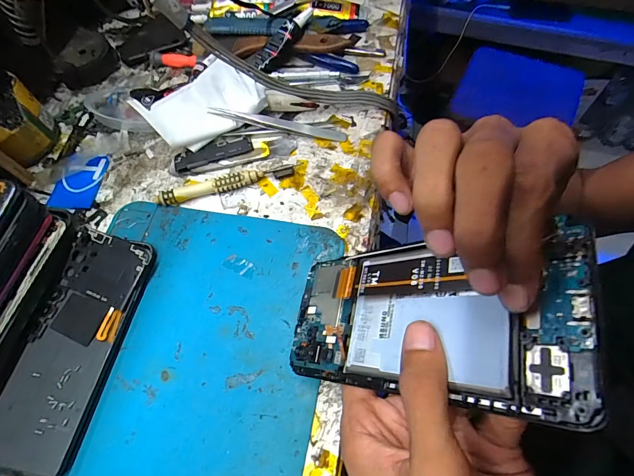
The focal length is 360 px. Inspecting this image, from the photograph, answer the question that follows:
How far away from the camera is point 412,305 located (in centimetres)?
16.6

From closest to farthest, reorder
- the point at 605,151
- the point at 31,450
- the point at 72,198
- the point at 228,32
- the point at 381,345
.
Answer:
the point at 381,345 < the point at 31,450 < the point at 72,198 < the point at 228,32 < the point at 605,151

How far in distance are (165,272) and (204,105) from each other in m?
0.157

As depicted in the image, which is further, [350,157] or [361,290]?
[350,157]

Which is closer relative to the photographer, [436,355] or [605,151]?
[436,355]

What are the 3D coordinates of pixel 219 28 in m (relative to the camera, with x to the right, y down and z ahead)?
(-0.104, -0.225, 0.383)

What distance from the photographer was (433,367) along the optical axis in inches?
5.35

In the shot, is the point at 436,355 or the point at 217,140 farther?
the point at 217,140

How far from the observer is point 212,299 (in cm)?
27.0

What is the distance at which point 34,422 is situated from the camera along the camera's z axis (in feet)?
0.766

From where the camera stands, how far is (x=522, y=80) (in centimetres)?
87.4

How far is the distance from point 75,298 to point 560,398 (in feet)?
1.004

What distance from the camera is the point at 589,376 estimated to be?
10.8 cm

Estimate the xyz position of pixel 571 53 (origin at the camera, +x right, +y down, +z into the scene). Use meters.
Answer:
(0.666, -0.481, 0.934)

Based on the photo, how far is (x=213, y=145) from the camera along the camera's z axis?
1.090 ft

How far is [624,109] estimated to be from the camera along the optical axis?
1.187m

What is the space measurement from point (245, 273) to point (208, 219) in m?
0.061

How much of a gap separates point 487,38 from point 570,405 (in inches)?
43.55

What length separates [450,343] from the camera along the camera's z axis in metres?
0.144

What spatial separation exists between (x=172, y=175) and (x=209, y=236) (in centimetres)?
7.7

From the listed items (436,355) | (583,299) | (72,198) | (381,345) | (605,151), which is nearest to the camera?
(583,299)

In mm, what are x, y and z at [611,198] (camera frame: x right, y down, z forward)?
(255, -35, 310)

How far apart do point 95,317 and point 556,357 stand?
282mm
